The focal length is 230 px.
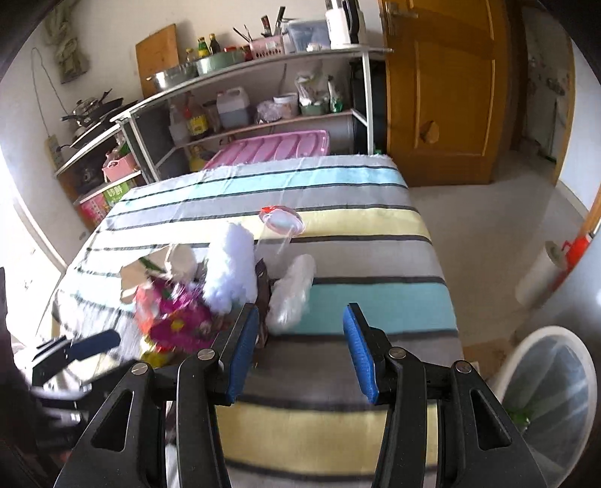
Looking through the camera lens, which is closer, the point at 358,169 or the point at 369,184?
the point at 369,184

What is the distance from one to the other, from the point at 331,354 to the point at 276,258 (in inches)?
4.19

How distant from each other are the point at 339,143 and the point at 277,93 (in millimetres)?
454

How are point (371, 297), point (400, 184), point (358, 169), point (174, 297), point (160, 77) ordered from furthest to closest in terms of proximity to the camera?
point (160, 77) > point (358, 169) > point (400, 184) > point (371, 297) > point (174, 297)

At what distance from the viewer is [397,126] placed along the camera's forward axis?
89.5cm

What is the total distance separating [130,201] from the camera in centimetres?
40.1

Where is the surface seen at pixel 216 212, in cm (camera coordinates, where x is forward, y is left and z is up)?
(29.6, 11.1, 5.4)

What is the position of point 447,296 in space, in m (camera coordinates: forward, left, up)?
(0.166, -0.127, -0.037)

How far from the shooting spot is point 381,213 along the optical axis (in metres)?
0.245

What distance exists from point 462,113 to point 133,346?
4.612ft

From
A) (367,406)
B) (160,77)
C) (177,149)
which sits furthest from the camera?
(177,149)

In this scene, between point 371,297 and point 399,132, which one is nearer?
point 371,297

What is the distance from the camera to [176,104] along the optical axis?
91.6 cm

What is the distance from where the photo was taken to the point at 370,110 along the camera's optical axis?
75.5 centimetres

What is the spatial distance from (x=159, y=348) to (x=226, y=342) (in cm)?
9.5

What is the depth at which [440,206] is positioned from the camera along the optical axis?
1.003m

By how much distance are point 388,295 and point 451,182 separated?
1.290 m

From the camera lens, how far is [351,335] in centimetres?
10.2

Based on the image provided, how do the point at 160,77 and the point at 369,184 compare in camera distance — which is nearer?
the point at 369,184

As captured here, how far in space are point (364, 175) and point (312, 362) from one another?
256 millimetres

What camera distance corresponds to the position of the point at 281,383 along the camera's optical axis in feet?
0.465

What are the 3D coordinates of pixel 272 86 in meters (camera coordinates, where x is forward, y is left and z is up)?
(1.014, 0.144, 0.903)

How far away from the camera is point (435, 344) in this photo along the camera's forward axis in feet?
0.457
